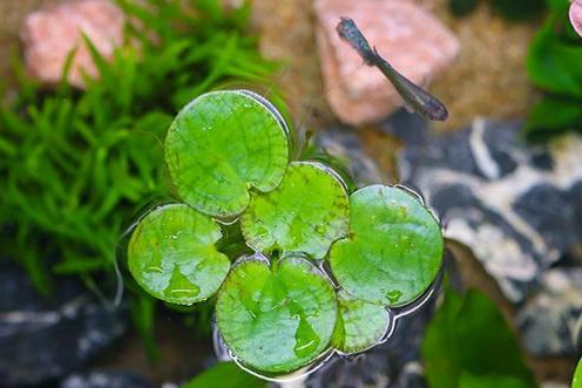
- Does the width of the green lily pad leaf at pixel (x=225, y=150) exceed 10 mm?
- yep
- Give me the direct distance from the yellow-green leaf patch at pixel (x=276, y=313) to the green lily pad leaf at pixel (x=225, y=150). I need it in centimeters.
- approx. 2.9 cm
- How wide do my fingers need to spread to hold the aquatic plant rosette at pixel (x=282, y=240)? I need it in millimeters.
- approx. 45 mm
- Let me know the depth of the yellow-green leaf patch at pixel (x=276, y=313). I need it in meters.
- approx. 0.221 m
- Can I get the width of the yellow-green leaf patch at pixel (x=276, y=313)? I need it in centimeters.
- approx. 2.0 cm
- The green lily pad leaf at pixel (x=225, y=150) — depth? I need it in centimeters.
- approx. 22.7 cm
